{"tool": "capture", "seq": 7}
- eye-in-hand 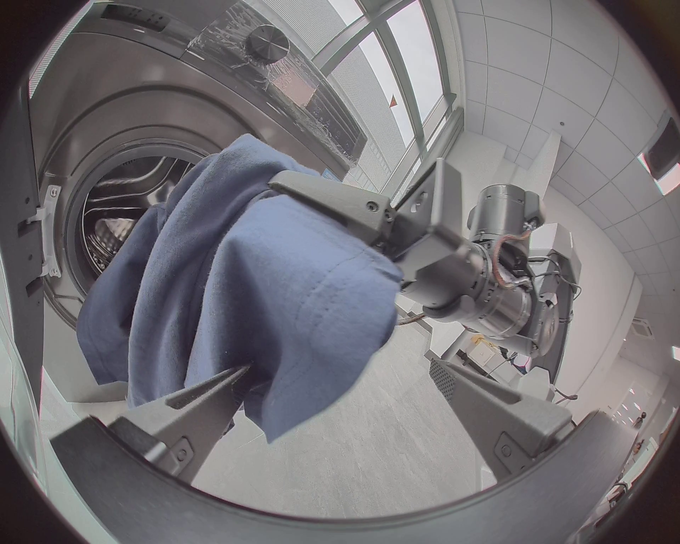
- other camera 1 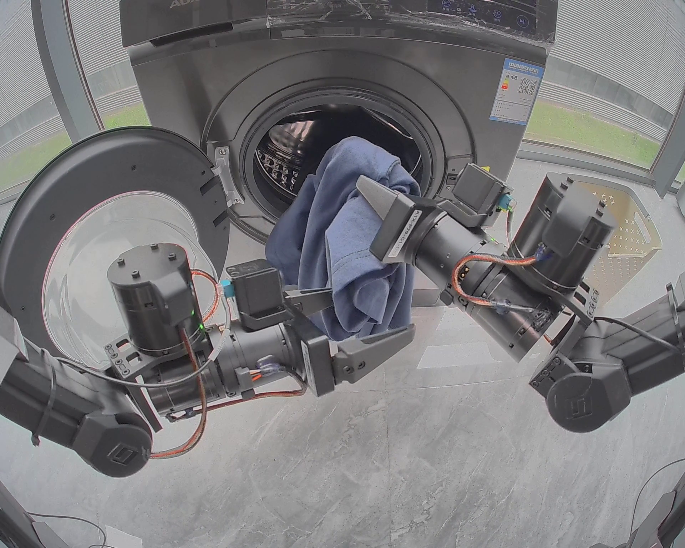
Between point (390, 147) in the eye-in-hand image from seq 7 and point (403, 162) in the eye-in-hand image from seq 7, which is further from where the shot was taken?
point (403, 162) in the eye-in-hand image from seq 7
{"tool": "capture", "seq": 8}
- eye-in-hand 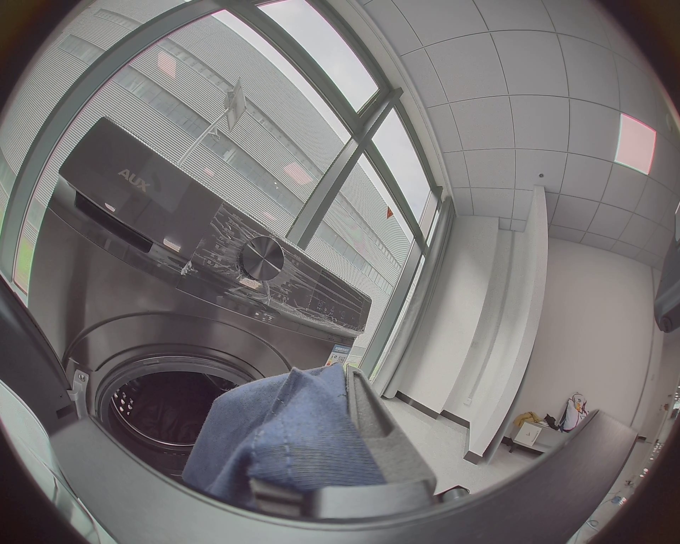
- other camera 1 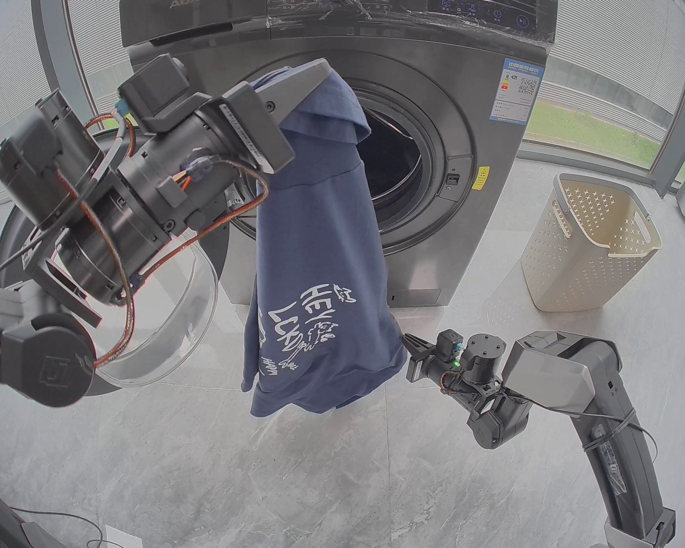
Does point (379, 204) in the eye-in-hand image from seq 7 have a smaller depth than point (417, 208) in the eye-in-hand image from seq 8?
Yep
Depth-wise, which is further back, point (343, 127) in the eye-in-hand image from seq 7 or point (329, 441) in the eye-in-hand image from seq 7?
point (329, 441) in the eye-in-hand image from seq 7
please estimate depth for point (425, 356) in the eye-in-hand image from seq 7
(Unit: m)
1.63
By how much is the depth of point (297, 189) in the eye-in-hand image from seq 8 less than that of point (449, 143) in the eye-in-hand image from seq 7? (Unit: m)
0.86
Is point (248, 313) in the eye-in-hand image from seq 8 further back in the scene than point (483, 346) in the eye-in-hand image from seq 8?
Nope
